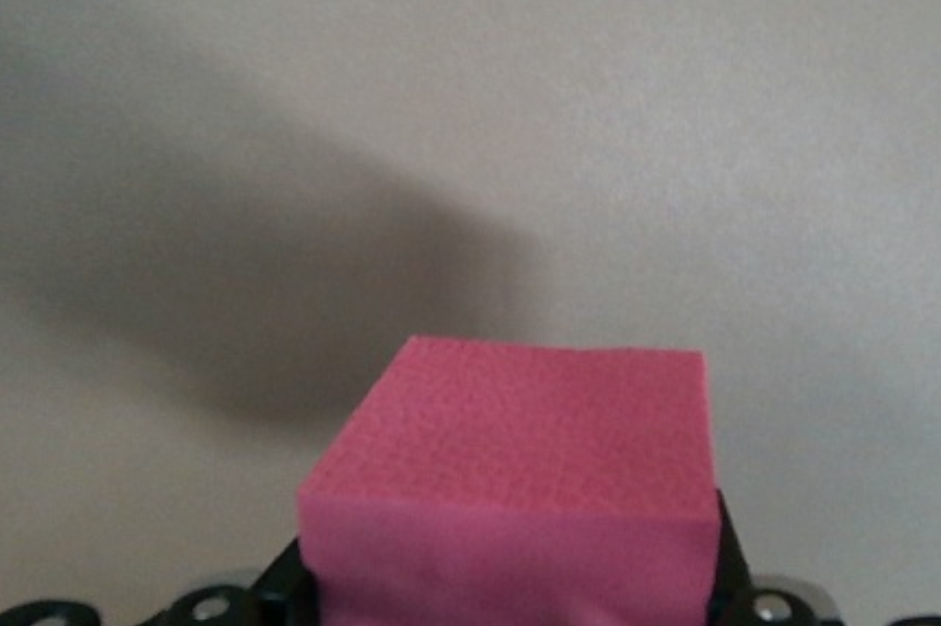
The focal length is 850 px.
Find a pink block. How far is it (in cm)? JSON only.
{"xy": [513, 508], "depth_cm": 11.8}
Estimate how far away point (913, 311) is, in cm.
25.6
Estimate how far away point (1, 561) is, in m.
0.219
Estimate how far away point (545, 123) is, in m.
0.219
